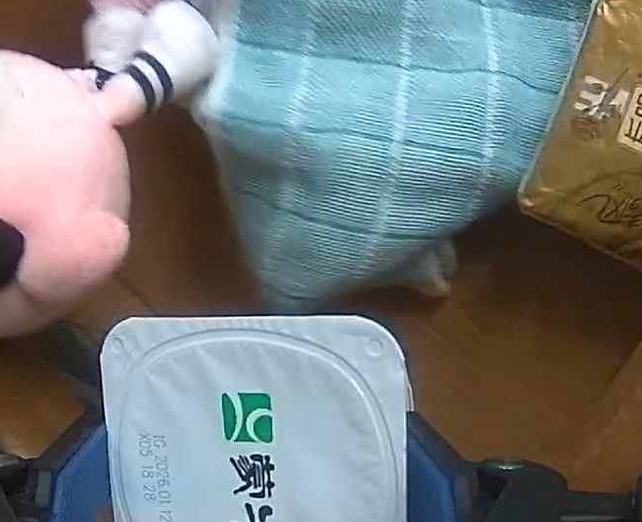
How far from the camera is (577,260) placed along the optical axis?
0.230m

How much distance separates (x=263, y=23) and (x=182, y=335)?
0.134 m

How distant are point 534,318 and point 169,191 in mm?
154

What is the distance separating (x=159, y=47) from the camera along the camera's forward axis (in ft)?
0.747

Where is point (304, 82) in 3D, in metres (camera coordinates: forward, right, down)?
(0.225, -0.005, -0.056)

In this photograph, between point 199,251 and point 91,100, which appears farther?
point 199,251

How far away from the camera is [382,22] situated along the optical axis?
0.222m

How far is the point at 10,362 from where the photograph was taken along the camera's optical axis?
0.266 meters

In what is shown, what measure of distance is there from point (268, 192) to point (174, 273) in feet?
0.280

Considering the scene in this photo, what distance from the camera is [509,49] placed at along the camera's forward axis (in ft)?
0.749

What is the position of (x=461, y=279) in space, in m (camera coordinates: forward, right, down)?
(0.248, 0.048, 0.006)

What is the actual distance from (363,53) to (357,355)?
0.439 ft

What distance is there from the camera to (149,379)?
12.1 centimetres

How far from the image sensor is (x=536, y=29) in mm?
225

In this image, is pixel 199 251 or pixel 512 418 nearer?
pixel 512 418

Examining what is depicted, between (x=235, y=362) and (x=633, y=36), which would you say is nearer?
(x=235, y=362)

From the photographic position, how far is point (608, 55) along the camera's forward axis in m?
0.201

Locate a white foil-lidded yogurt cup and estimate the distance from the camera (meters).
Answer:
(258, 463), 0.118 meters
